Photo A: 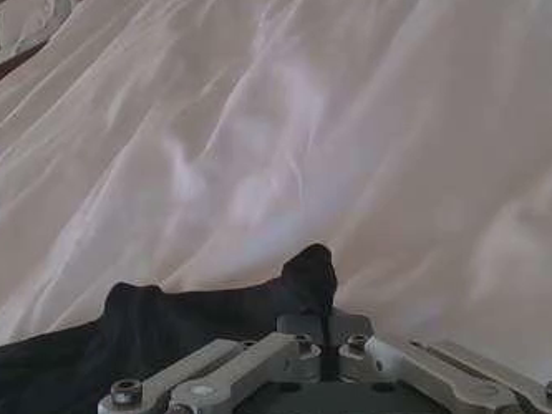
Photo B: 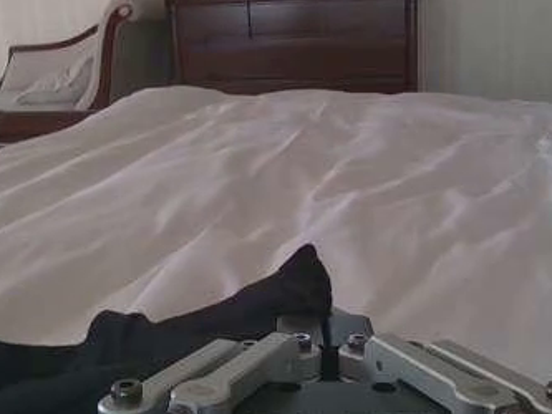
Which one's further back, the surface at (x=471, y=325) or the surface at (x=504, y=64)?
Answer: surface at (x=504, y=64)
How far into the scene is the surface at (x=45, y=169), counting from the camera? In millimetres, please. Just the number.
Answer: 915
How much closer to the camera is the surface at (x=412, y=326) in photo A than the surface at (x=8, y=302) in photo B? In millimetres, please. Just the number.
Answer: 296
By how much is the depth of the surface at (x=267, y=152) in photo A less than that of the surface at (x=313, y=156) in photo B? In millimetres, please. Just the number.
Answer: 539
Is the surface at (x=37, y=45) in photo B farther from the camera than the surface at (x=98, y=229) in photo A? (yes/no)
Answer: Yes.
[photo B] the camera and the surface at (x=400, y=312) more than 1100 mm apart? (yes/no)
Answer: No.
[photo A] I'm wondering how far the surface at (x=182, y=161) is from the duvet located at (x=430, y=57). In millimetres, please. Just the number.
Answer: 176
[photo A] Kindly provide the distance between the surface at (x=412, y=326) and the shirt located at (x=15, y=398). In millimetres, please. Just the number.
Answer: 186
